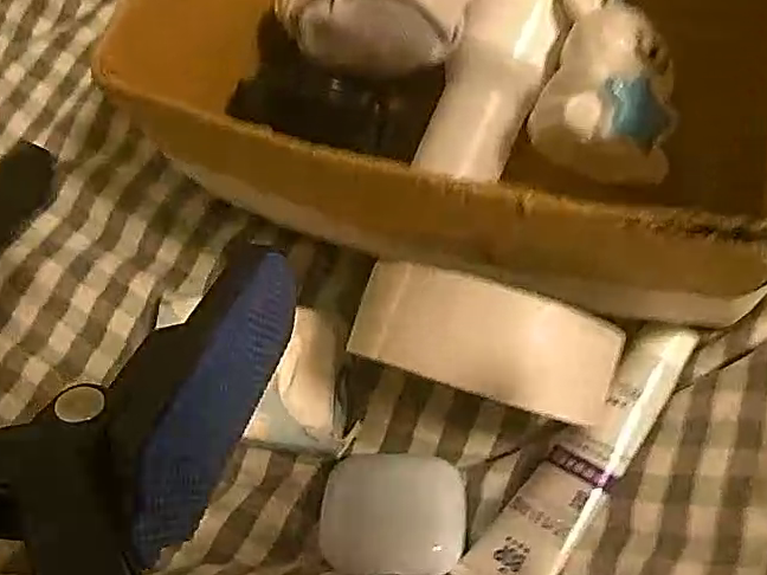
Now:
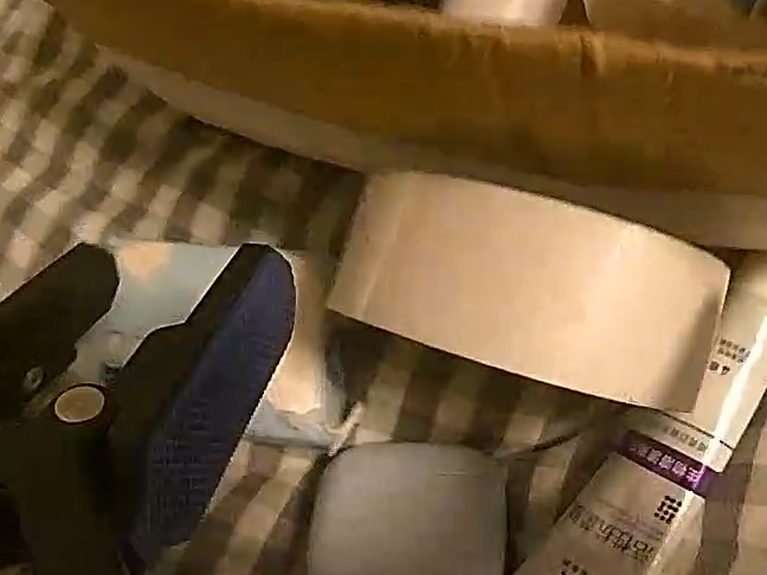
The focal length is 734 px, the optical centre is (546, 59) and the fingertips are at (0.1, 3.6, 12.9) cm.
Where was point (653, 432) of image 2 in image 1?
[570, 447]
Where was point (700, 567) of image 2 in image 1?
[604, 545]
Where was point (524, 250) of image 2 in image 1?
[482, 320]
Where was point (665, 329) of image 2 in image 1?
[579, 374]
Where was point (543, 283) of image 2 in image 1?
[495, 342]
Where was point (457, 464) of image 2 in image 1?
[430, 471]
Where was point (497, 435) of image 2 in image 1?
[459, 449]
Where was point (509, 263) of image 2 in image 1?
[472, 328]
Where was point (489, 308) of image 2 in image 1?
[458, 357]
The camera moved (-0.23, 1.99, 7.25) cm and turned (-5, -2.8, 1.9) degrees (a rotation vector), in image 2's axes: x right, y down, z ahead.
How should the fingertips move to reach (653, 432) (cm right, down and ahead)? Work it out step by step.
Same point in image 1: (570, 447)
Lens distortion: too large to triangulate
Depth ≈ 16.0 cm
Right of the camera ≈ 2.6 cm
Down from the camera ≈ 9.0 cm
From the fingertips = (right, down, depth) − fingertips = (2.6, 9.0, 16.0) − (0.1, 3.6, 12.9) = (2.5, 5.4, 3.1) cm
Would closing now pinch that exact spot? no
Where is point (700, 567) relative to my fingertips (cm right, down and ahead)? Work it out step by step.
Same point in image 1: (604, 545)
Lens distortion: noticeable, but triangulation still works here
With the camera's turn undone = (604, 545) rotated by (5, 2.8, -1.9) degrees = (651, 457)
Parallax in y = 457 − 567 = -110 px
Pixels from centre = 457 − 59 = 398 px
Depth = (focal length × move down − pixels from centre × move ahead) ÷ parallax = (734 × 1.99 − 398 × 7.25) ÷ (-110) = (1460.66 − 2885.5) ÷ (-110) = -1424.84 ÷ (-110) = 13.0 cm
Right of the camera ≈ 3.4 cm
Down from the camera ≈ 11.1 cm
From the fingertips = (right, down, depth) − fingertips = (3.4, 11.1, 13.0) − (0.1, 3.6, 12.9) = (3.3, 7.5, 0.1) cm
Would closing now pinch that exact spot? no
